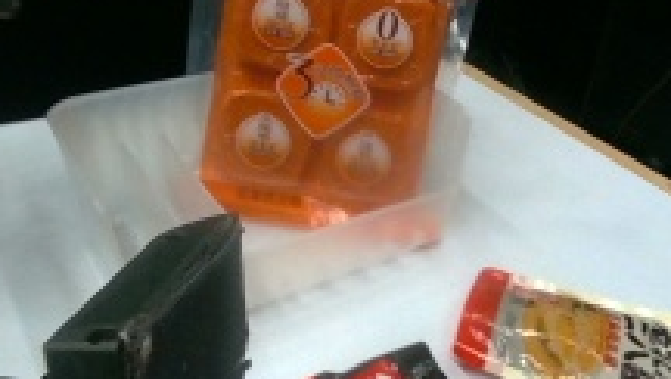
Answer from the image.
Along the viewing direction, how far away is pixel x=88, y=374 in centimeters? Just the number.
7.0

Depth estimate for pixel x=573, y=337, please. Measure in centimeters. Just the number.
36.9

How far away from the viewer does pixel x=430, y=107 sit in centimeters? Just the number.
46.3

Measure the straight-line distance from pixel x=430, y=107 to pixel x=284, y=13. Measure in centimeters. Just the number.
11.3

How far into the scene is pixel x=284, y=13, counting from the camera in centimeters? Just the number.
44.5

